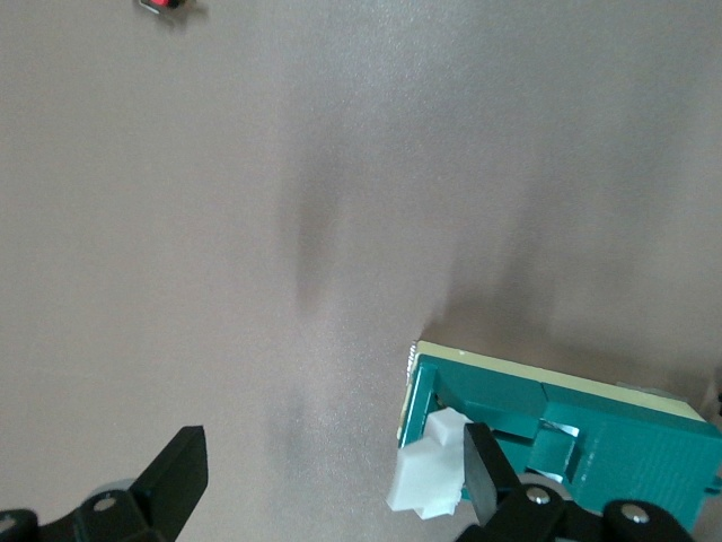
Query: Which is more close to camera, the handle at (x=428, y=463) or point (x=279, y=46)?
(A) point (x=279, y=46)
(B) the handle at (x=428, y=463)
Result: (B)
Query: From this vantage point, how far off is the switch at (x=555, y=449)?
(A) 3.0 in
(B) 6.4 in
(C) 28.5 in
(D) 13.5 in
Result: (B)
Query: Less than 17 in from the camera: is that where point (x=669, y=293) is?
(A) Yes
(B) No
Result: (A)
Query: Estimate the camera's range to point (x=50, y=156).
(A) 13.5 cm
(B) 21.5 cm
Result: (B)
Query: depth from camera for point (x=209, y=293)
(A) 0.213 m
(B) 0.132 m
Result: (A)
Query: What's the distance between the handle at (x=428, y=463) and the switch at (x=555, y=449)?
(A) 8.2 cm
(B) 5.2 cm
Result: (B)
